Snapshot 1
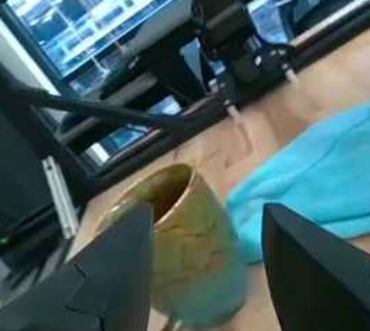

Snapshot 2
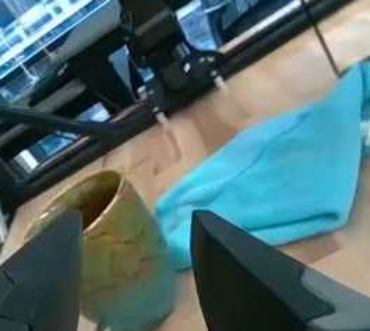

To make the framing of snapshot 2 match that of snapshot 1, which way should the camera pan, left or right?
left

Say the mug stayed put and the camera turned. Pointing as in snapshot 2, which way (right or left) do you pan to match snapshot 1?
left

